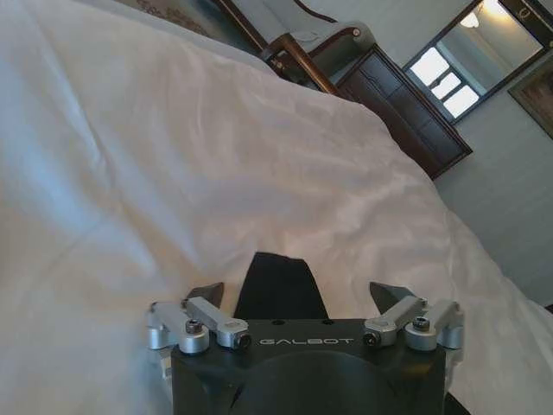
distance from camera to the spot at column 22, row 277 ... 13.2 cm
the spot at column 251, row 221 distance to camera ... 26.5 cm
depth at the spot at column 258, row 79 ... 47.9 cm
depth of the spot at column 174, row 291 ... 17.9 cm
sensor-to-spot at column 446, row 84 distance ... 298.3 cm
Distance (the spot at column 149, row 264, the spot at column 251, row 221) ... 10.2 cm
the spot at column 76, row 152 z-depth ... 17.3 cm
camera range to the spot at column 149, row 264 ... 17.7 cm
